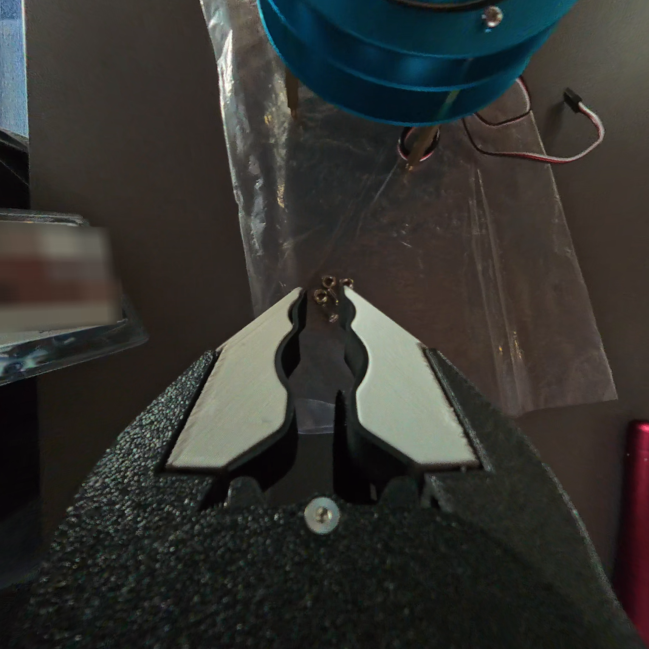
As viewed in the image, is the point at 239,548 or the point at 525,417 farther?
the point at 525,417

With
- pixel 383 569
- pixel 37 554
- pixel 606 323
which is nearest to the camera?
pixel 383 569

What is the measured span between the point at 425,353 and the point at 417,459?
3.7 centimetres

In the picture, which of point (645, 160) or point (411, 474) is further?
point (645, 160)

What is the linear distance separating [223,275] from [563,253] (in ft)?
0.610

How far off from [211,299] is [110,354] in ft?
0.177

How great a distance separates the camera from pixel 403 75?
0.102m

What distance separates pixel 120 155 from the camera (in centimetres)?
16.0

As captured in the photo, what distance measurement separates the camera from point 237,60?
0.554 ft

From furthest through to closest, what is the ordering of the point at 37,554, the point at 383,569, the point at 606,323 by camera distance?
the point at 606,323, the point at 37,554, the point at 383,569

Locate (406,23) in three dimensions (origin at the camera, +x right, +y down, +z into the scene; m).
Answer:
(0.025, -0.094, 0.093)

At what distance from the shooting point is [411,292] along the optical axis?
0.161 metres

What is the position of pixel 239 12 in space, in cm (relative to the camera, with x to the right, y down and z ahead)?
(-4.9, -17.8, 17.2)

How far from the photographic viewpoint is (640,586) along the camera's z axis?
13.9 centimetres

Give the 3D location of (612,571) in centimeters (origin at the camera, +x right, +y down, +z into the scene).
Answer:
(14.2, 12.2, 15.1)

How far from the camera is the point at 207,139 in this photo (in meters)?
0.164

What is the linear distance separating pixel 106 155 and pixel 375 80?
5.63 inches

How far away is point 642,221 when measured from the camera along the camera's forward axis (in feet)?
0.569

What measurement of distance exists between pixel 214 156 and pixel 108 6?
0.106 metres

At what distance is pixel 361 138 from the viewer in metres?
0.169

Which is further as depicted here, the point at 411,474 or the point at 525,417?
the point at 525,417

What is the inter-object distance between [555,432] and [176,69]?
0.281m

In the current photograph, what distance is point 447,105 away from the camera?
11.5 cm
